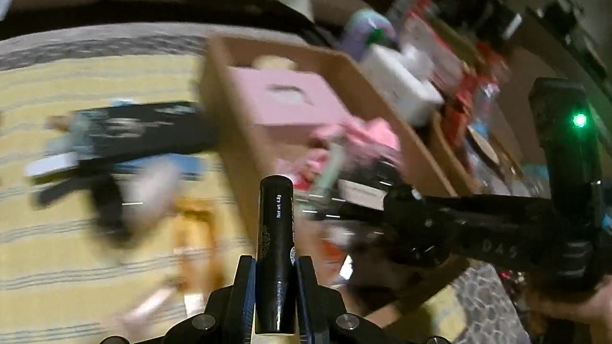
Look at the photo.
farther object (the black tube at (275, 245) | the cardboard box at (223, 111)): cardboard box
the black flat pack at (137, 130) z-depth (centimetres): 28.1
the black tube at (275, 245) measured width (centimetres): 1.5
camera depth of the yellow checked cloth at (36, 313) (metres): 0.167
